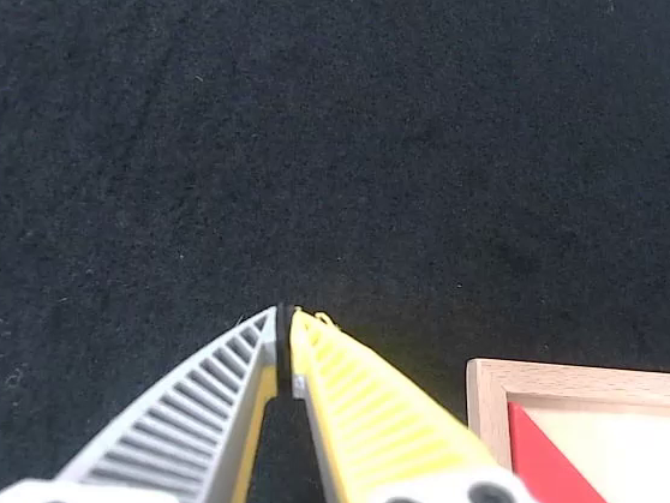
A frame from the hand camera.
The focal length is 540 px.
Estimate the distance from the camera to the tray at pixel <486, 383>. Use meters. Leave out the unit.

0.180

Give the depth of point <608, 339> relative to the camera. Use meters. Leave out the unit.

0.201

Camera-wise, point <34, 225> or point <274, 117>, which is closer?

point <34, 225>

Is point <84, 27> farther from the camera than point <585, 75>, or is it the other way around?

point <585, 75>

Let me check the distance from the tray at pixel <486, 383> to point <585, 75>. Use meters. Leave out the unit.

0.151

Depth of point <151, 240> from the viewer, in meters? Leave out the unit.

0.182

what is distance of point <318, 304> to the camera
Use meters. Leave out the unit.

0.185

